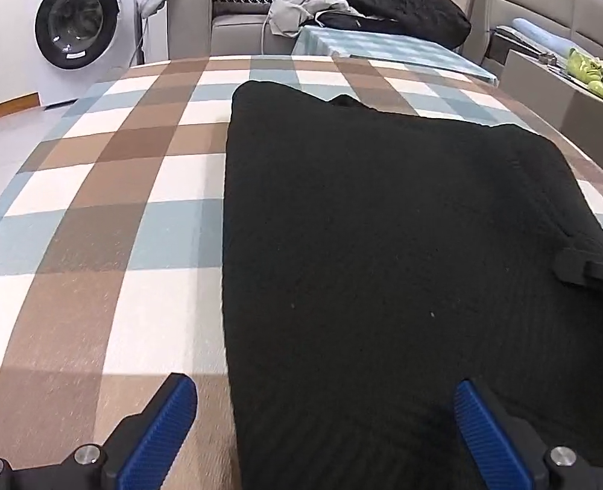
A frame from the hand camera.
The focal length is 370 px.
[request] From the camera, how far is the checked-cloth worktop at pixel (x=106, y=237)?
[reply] The estimated depth of the checked-cloth worktop at pixel (x=106, y=237) from the camera is 231 mm.
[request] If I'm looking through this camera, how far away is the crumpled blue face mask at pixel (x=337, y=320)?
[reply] I don't see a crumpled blue face mask.
